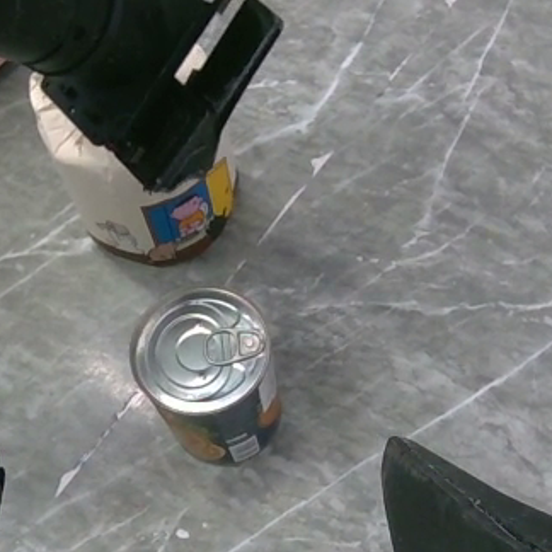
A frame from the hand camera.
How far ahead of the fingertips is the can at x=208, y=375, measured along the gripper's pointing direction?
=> approx. 13.8 centimeters
